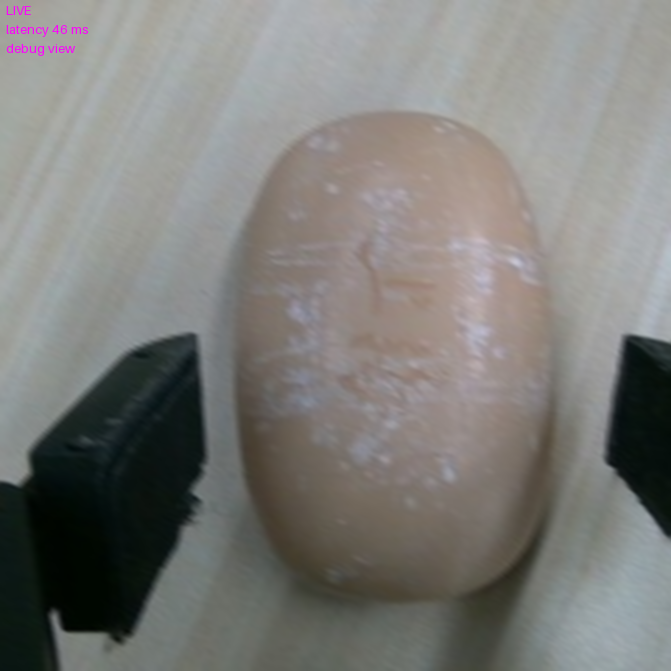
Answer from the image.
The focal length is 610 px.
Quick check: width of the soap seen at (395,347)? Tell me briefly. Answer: About 2.2 inches.
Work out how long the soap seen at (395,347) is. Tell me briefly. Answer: Roughly 3.5 inches at its longest.
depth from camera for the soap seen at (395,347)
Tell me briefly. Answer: Somewhere near 4.0 inches.
